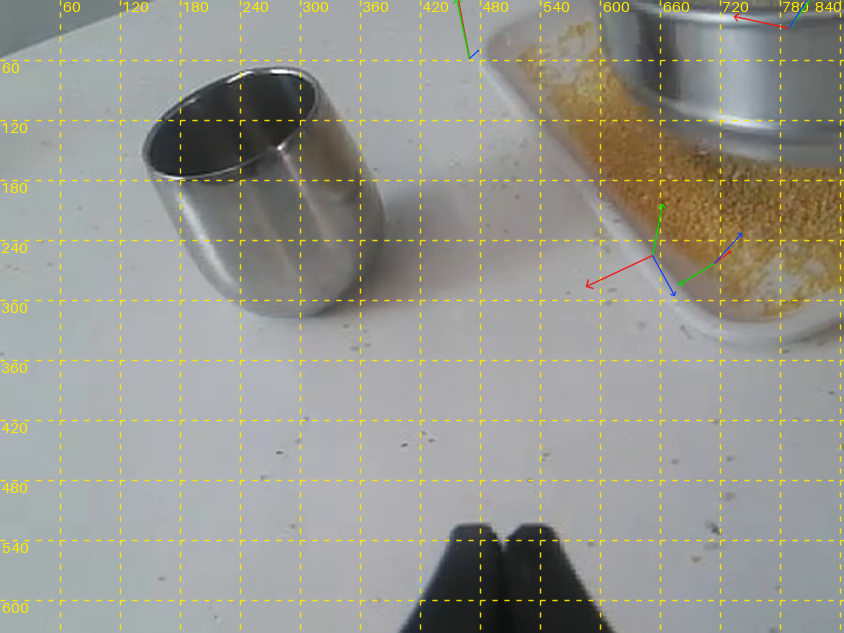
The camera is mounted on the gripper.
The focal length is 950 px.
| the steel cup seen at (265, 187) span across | 7.0cm |
